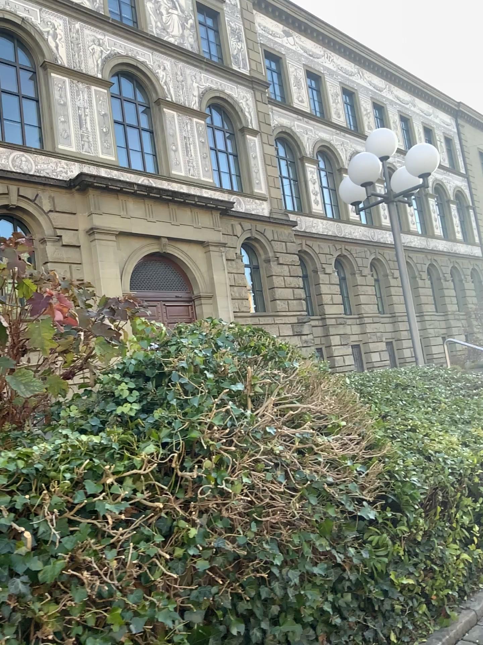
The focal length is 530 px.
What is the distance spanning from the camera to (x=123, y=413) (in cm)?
253

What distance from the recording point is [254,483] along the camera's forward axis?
2477mm

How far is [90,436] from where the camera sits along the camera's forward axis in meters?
2.28

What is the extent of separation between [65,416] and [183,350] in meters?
0.69

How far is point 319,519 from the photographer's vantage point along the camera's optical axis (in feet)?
8.99

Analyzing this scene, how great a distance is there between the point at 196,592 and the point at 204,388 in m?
0.91

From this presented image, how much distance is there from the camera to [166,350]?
295 centimetres

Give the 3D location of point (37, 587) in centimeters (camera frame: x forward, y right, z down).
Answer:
(176, -67, 89)

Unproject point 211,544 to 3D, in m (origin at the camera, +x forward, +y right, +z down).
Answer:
(2.23, -0.12, 0.95)

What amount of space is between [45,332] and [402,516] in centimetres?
236

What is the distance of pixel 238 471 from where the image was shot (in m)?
2.46

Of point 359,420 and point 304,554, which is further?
point 359,420

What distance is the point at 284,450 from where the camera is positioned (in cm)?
271

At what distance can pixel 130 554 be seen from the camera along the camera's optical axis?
6.43 feet

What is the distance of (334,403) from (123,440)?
4.54 ft

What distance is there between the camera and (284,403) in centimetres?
300

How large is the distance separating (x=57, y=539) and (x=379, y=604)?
1904 millimetres

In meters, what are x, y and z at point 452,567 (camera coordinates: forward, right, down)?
(3.25, 1.29, 1.53)

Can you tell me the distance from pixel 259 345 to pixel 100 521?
160cm
